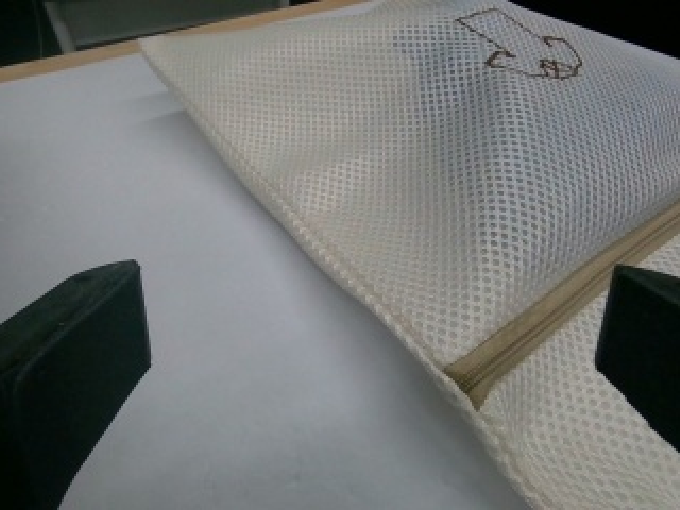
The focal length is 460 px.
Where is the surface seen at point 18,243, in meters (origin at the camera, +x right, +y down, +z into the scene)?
(-0.166, -0.006, 0.231)

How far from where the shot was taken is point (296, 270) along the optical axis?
8.83 inches

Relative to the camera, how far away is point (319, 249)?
20.9 cm

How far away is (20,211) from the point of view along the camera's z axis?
249mm

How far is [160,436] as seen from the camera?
16.5 cm

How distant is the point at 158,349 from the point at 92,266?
0.213 ft

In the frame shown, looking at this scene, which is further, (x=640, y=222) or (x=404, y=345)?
(x=640, y=222)

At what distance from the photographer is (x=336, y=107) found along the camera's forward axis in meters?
0.275

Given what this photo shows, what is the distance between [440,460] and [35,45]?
5.642ft

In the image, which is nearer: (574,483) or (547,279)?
(574,483)

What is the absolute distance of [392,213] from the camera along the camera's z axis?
0.782 feet

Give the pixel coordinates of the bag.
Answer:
[472, 160]

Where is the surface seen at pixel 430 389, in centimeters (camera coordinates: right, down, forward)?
(3.5, 5.3, 18.1)

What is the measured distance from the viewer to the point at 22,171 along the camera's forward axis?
10.81 inches

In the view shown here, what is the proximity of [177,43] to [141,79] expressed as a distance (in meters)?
0.083

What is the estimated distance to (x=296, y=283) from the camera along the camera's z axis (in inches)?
8.60

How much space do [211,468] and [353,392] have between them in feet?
0.192

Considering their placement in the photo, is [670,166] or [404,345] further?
[670,166]
